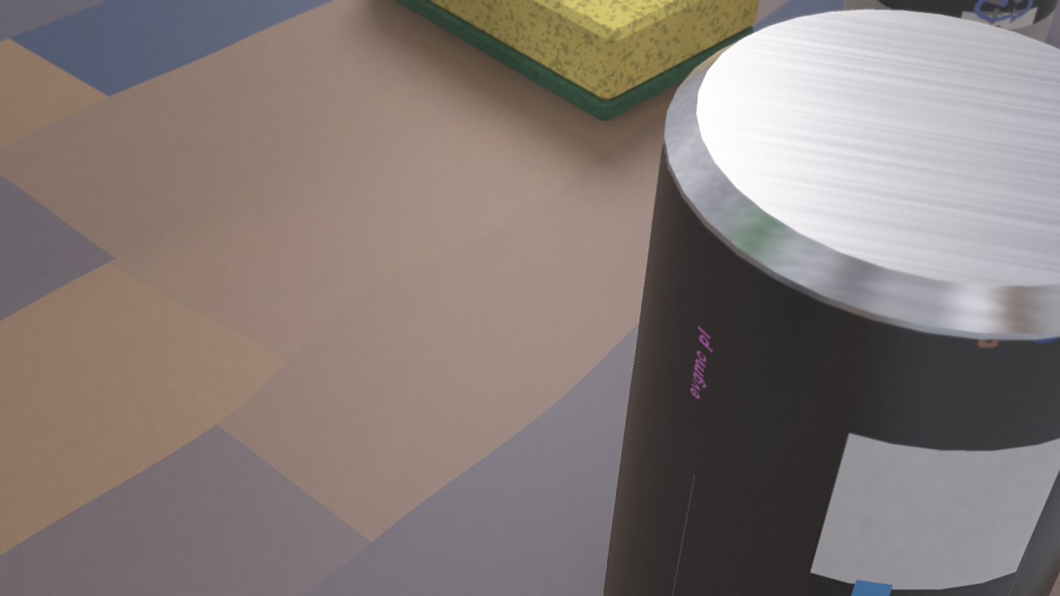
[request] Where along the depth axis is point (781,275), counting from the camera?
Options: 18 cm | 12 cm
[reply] 18 cm
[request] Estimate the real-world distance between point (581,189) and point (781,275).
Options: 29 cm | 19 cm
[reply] 19 cm
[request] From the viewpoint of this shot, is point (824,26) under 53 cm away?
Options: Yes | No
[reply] Yes
